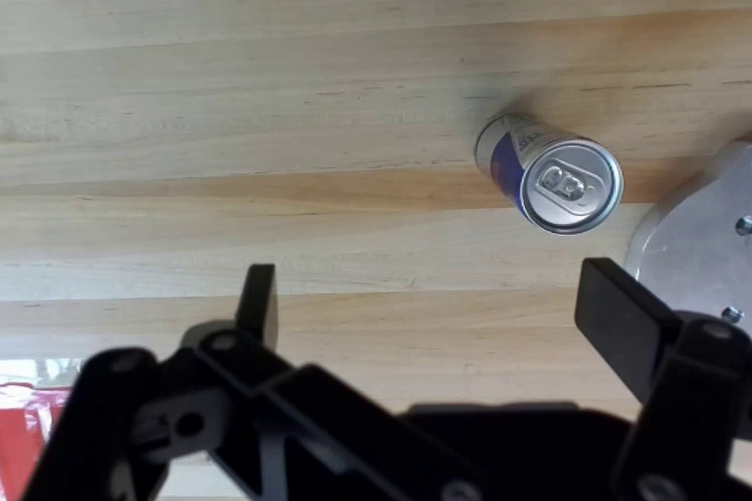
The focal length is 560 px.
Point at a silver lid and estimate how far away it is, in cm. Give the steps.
Pixel: (580, 205)
Edge pixels: (540, 155), (604, 218)
Size in pixels = sqrt((604 - 540)**2 + (218 - 155)**2) = 90 px
True size ~ 4.9 cm
Distance = focal length * true size / size in pixels = 560 * 4.9 / 90 = 30.5 cm
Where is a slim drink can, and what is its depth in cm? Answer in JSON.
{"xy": [551, 174], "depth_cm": 28.9}
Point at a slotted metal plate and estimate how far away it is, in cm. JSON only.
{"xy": [724, 266], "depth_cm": 41.7}
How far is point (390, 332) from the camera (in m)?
0.48
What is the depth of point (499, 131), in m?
0.37
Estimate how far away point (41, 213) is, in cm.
47.2
